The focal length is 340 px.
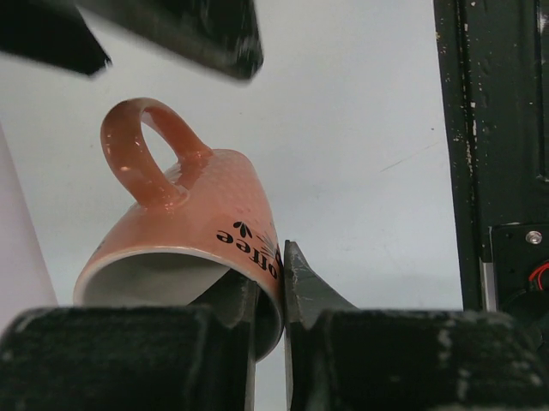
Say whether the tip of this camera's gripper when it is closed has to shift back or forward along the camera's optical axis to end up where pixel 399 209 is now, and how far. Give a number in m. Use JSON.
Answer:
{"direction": "forward", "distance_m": 0.244}

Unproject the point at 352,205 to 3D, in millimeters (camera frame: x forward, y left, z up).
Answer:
(411, -92, 3)

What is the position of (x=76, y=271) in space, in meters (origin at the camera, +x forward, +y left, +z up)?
(0.604, 0.365, -0.114)

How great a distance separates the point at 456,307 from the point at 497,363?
0.425 metres

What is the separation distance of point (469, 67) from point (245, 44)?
0.333m

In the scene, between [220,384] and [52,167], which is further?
[52,167]

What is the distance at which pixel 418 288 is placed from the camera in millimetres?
406

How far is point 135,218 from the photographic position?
10.8 centimetres

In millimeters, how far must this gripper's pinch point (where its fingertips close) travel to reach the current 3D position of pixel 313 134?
284

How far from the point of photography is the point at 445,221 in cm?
38.0

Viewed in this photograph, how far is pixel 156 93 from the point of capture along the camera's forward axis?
1.540 ft

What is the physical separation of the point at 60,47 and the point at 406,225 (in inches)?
14.40

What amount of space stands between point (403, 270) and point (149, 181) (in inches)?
14.53

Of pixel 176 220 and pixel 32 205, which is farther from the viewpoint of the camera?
pixel 32 205

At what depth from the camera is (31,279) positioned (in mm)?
610

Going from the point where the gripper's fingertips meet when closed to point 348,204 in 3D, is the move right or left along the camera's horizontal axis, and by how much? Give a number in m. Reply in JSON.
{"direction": "right", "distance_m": 0.089}

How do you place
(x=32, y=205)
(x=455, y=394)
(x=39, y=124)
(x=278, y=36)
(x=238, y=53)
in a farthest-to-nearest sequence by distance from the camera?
(x=32, y=205) > (x=39, y=124) > (x=278, y=36) > (x=238, y=53) > (x=455, y=394)

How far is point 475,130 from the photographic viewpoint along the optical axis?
0.349m

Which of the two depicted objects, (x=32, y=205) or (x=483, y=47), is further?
(x=32, y=205)

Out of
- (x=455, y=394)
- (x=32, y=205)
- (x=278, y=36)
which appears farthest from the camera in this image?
(x=32, y=205)

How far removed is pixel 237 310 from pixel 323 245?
0.366 metres

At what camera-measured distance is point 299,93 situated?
0.403 metres

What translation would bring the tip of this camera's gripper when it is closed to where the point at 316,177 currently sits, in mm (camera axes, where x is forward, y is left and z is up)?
(269, -50, 56)

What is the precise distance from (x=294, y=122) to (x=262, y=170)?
75mm

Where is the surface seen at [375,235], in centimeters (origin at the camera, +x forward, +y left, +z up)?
(40.9, -12.0, -3.3)

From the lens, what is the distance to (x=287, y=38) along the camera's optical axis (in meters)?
0.394

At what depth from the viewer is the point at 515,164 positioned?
0.343 meters
